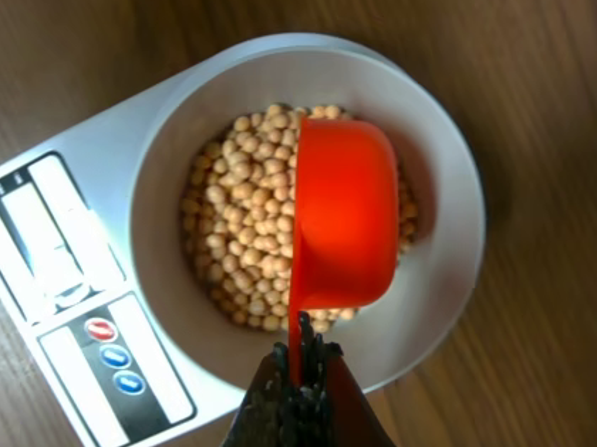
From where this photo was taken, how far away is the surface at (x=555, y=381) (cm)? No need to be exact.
25cm
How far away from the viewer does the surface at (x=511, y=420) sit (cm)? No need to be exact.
25cm
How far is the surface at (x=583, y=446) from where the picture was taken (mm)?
259mm
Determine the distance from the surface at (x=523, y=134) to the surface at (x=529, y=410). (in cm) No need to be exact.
15cm
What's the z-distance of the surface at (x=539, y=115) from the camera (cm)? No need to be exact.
24cm
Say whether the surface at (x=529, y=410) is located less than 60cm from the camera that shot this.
Yep
